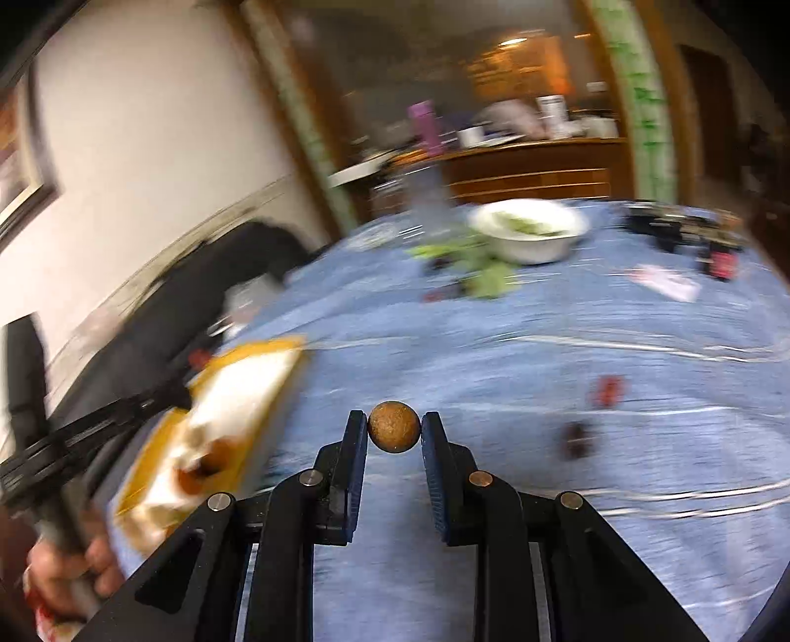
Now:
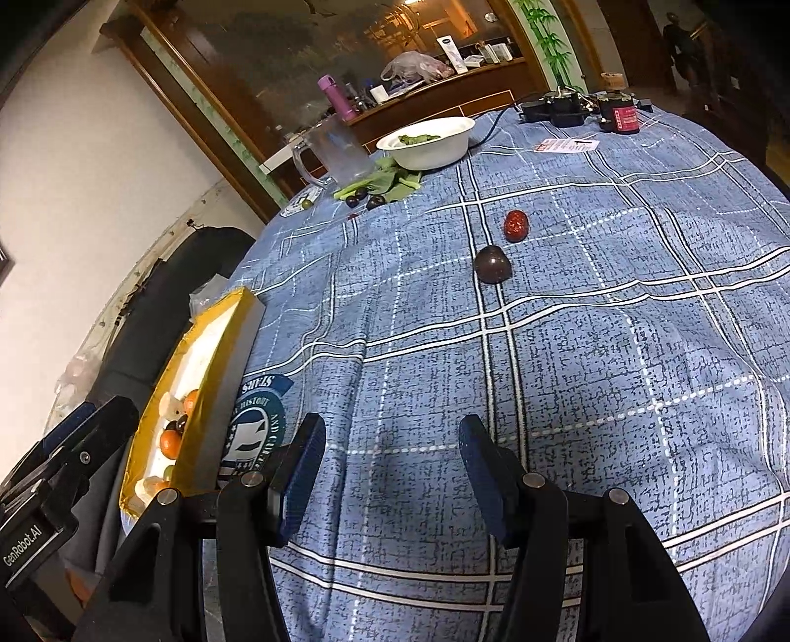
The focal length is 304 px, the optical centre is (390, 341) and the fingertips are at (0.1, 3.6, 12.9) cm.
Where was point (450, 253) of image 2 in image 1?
[530, 398]
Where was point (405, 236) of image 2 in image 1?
[484, 360]
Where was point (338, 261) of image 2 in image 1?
[405, 361]
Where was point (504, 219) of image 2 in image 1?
[594, 377]
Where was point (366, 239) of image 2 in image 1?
[440, 341]
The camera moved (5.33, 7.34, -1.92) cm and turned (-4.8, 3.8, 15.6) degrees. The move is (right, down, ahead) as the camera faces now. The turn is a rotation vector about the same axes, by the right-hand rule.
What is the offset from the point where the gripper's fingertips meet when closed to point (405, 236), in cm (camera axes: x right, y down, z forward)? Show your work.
Same point in image 1: (484, 360)
Lens distortion: small
Without the rotation = (484, 360) rotated by (4.8, -3.8, -15.6) degrees = (461, 312)
Disparity in y = 312 - 236 = 76 px
Pixels from centre = 312 - 341 = -29 px
Depth = (focal length * move down - pixels from centre * move ahead) / disparity = (304 * 7.34 - (-29) * (-1.92)) / 76 = (2231.36 - 55.68) / 76 = 2175.68 / 76 = 28.6 cm
Right of the camera ≈ 1.5 cm
Down from the camera ≈ -10.3 cm
From the fingertips = (right, down, depth) - fingertips = (1.5, -10.3, 28.6) - (0.1, 3.6, 12.9) = (1.4, -13.9, 15.7) cm
If I closed now, would that point be between the fingertips? no
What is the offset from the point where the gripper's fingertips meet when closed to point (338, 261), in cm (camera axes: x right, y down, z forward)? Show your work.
Same point in image 1: (405, 361)
Lens distortion: small
Without the rotation = (405, 361) rotated by (4.8, -3.8, -15.6) degrees = (386, 334)
Disparity in y = 334 - 261 = 73 px
Pixels from centre = 334 - 341 = -7 px
Depth = (focal length * move down - pixels from centre * move ahead) / disparity = (304 * 7.34 - (-7) * (-1.92)) / 73 = (2231.36 - 13.44) / 73 = 2217.92 / 73 = 30.4 cm
Right of the camera ≈ -5.3 cm
Down from the camera ≈ -8.2 cm
From the fingertips = (right, down, depth) - fingertips = (-5.3, -8.2, 30.4) - (0.1, 3.6, 12.9) = (-5.4, -11.8, 17.5) cm
If I closed now, would that point be between the fingertips? no
